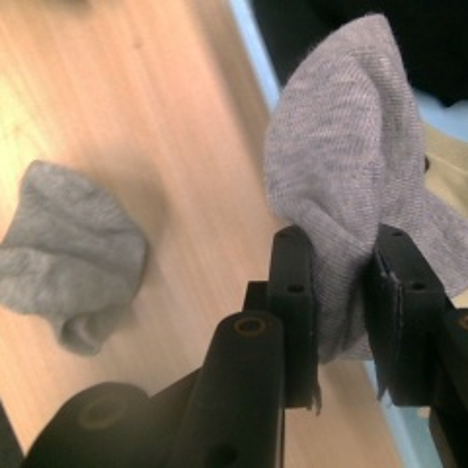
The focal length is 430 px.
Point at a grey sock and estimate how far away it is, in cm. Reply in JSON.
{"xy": [61, 272], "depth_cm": 19.8}
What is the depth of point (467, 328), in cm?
6.9
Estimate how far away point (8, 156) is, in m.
0.234
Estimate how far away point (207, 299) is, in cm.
23.8
